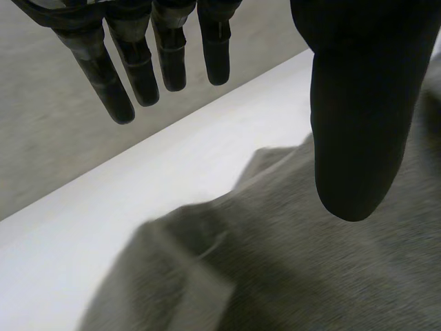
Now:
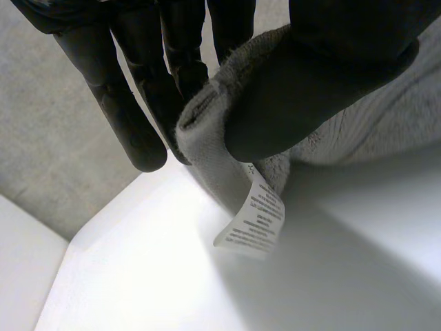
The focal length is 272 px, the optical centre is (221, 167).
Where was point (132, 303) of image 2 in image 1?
out of view
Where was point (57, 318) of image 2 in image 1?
out of view
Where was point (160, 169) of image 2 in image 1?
[13, 226]
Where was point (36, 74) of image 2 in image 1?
out of view
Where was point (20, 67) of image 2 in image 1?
out of view
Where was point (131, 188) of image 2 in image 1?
out of view
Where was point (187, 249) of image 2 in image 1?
out of view
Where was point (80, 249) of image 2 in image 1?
out of view
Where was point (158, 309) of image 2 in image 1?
out of view
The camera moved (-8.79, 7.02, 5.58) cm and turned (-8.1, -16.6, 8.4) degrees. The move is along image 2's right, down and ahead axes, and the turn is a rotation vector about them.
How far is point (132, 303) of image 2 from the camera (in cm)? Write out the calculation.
Same point in image 1: out of view, so can't triangulate
Depth ≈ 27.0 cm
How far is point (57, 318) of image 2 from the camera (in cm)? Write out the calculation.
Same point in image 1: out of view, so can't triangulate
Depth ≈ 35.4 cm
